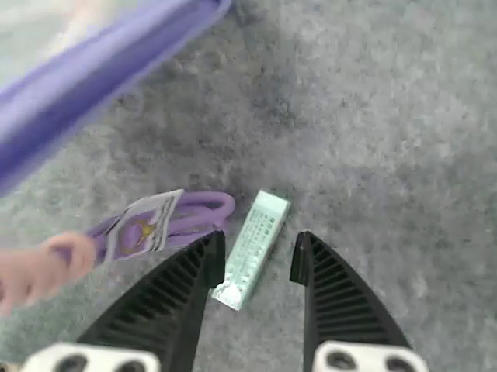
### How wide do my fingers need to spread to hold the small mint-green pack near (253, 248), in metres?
Best guess: 0.017 m.

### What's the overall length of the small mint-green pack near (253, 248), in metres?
close to 0.059 m

